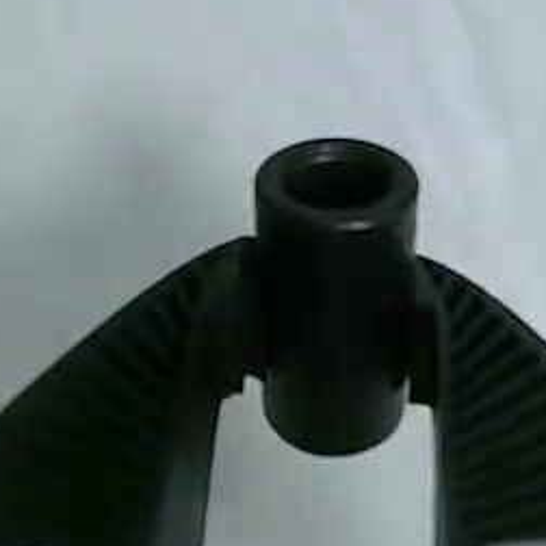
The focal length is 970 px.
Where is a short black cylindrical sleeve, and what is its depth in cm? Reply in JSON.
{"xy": [336, 271], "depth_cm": 11.4}
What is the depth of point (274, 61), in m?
0.174
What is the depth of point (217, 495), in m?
0.167
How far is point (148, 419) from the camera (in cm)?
9.6
